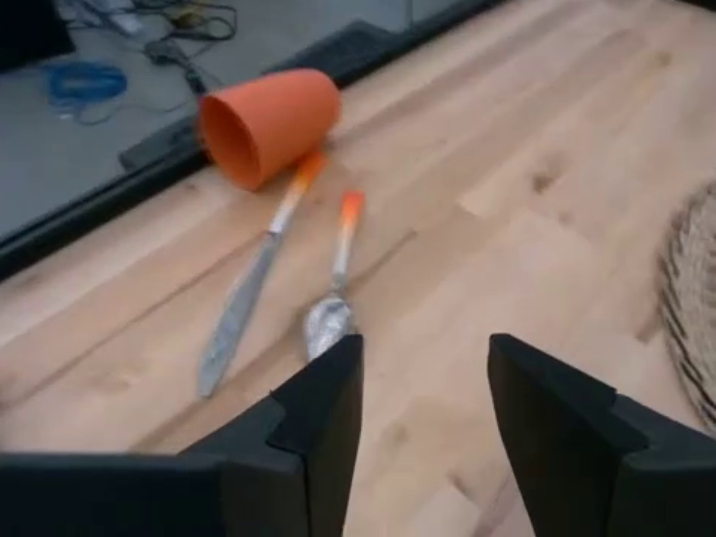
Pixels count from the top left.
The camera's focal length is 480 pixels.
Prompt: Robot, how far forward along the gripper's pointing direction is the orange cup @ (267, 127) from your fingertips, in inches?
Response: Still 11.2 in.

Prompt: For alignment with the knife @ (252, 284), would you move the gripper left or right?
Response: Pretty sure it's left.

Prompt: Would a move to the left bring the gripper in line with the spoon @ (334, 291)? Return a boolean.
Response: true

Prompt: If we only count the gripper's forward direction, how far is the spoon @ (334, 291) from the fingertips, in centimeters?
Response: The spoon @ (334, 291): 22.3 cm.

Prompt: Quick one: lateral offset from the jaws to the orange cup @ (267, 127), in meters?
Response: Around 0.098 m to the left.

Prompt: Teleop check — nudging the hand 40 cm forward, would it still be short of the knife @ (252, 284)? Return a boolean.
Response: false

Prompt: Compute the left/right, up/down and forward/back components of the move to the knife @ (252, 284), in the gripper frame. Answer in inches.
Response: Move 4.1 in to the left, 2.8 in down and 8.9 in forward.

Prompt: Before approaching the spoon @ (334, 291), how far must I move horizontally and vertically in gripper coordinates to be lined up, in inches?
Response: The alignment correction needed for the spoon @ (334, 291) in gripper coordinates is 1.8 in to the left and 2.9 in down.

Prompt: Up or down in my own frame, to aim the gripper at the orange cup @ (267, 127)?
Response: It's up in the gripper's frame.

